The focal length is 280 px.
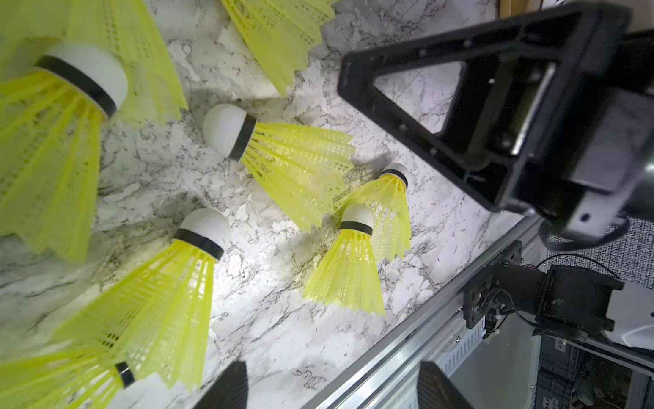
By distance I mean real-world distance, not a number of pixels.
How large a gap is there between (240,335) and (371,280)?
0.315ft

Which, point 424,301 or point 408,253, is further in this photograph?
point 424,301

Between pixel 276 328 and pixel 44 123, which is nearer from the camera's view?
pixel 44 123

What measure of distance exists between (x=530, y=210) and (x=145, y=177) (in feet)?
0.57

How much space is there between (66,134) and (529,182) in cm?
16.4

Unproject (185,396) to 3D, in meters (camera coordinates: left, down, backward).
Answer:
(0.088, 0.111, -0.171)

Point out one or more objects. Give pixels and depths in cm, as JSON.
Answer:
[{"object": "table", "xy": [287, 342], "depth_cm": 21.6}]

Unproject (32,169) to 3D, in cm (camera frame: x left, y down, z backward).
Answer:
(9.2, -1.0, -8.9)

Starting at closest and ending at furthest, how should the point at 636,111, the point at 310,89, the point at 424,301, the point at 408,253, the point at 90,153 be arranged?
1. the point at 636,111
2. the point at 90,153
3. the point at 310,89
4. the point at 408,253
5. the point at 424,301

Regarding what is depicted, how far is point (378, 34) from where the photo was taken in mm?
239

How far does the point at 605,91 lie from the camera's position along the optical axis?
0.08 meters

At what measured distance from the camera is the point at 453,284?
384 mm

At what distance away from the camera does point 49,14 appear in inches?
3.54

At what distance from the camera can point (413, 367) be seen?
33.9cm

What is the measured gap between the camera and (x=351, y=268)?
0.20 metres

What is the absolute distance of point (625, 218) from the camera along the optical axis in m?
0.12

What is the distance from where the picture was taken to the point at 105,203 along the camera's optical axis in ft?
0.45

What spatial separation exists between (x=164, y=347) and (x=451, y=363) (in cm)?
41.1
